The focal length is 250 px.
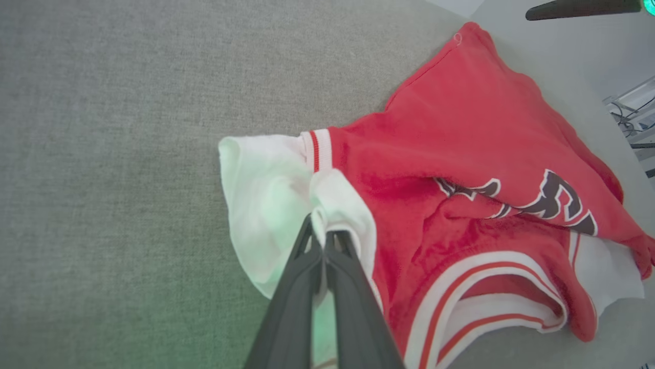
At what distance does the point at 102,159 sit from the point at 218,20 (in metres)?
0.118

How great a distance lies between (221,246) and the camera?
123mm

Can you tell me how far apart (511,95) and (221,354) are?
0.329m

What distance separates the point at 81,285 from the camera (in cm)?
10.1

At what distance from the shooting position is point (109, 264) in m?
0.106

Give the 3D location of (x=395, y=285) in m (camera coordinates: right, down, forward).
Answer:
(0.037, 0.049, 0.133)

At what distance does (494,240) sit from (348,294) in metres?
0.147

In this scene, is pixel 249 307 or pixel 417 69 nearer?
pixel 249 307

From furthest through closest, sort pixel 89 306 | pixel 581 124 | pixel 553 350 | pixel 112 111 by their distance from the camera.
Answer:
pixel 581 124 > pixel 553 350 > pixel 112 111 > pixel 89 306

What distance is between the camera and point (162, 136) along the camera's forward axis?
0.129m

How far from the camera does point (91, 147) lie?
116mm

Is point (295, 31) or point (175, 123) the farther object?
point (295, 31)

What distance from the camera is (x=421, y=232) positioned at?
0.466 feet

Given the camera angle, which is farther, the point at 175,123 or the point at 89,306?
the point at 175,123

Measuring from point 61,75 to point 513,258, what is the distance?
286 millimetres

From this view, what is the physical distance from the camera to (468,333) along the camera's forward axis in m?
0.141

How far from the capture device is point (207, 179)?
0.426 feet

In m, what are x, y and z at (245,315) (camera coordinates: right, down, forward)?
(-0.039, 0.058, 0.119)

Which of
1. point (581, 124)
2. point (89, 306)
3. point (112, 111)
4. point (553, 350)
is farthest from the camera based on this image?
point (581, 124)

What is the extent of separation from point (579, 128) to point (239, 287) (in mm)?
451

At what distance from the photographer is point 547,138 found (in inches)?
9.08

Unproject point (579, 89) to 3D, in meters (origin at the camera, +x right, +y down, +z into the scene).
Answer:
(0.426, -0.176, 0.399)

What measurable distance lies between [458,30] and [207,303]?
348mm
